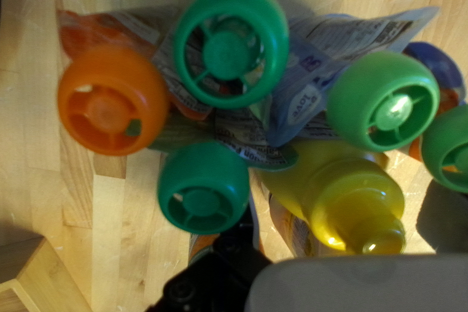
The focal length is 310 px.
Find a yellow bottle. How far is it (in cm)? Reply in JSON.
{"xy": [336, 189], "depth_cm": 12.8}
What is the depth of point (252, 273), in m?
0.094
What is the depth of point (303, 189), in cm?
14.3
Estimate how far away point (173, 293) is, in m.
0.094
